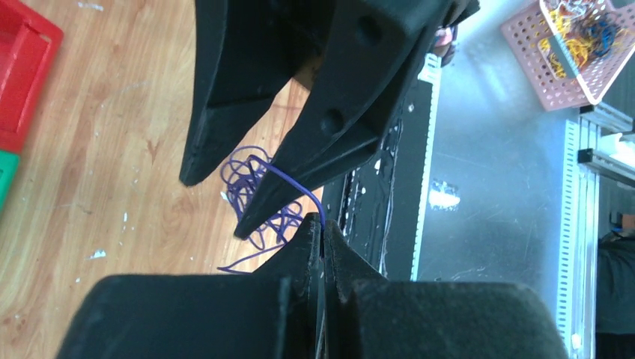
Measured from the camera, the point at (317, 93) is 10 cm away.
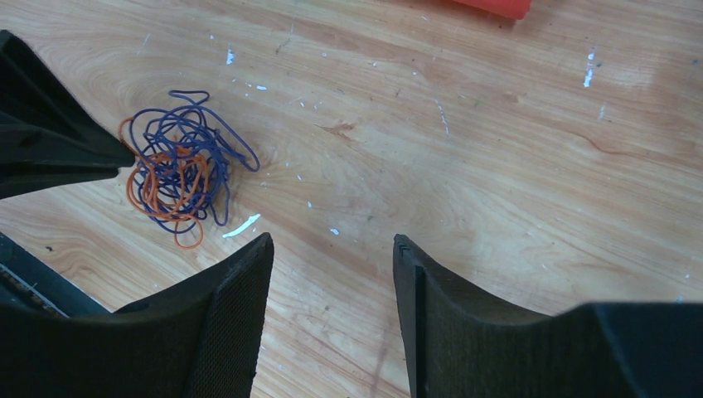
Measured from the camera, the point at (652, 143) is 20 cm away.
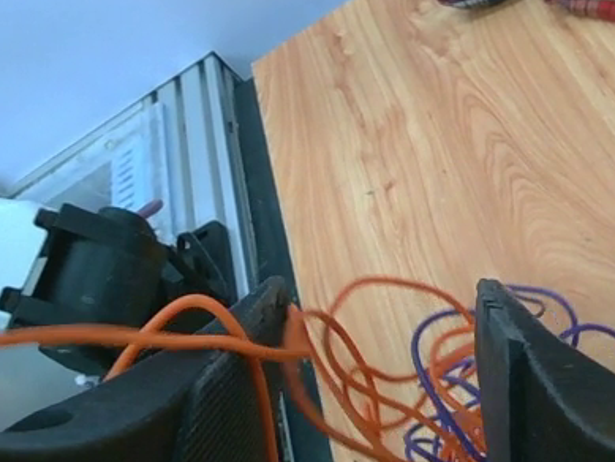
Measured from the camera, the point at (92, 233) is 40 cm away.
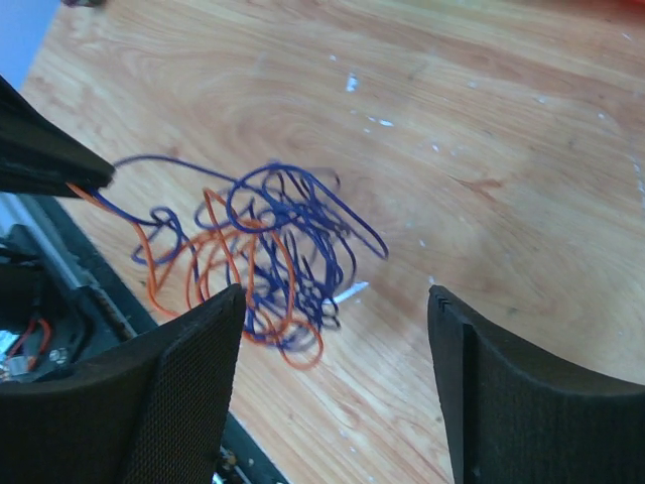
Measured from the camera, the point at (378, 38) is 28 cm away.
